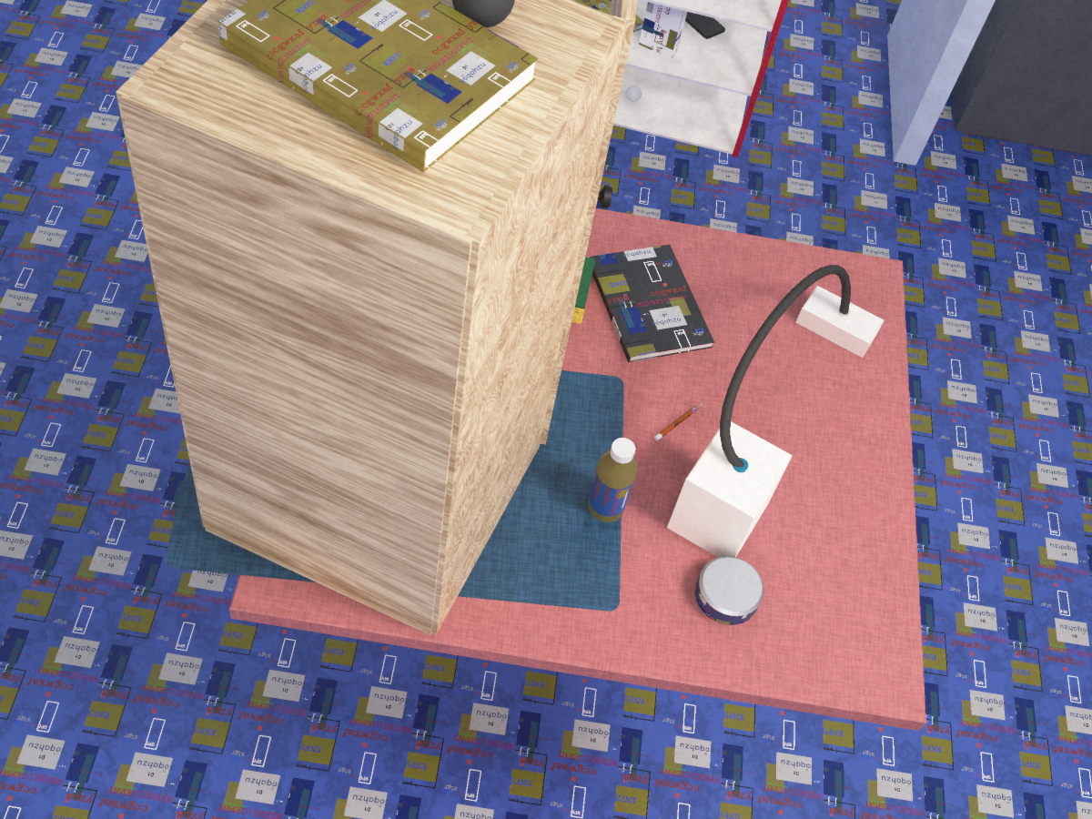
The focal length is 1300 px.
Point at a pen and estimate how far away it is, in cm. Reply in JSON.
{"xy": [677, 422], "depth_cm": 182.7}
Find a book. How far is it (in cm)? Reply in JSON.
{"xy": [385, 66], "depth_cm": 108.9}
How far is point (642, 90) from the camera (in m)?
3.487
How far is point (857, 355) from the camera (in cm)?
194.5
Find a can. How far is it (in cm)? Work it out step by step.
Position in the image: (729, 591)
Opposite edges: (699, 575), (759, 605)
Apparent span = √((759 − 699)² + (605 − 575)²) = 67 px
Physical span ≈ 8.4 cm
Depth = focal length × physical span / apparent span = 1300 × 8.4 / 67 = 163.0 cm
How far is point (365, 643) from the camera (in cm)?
249.7
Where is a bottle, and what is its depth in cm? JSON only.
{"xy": [613, 481], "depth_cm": 164.7}
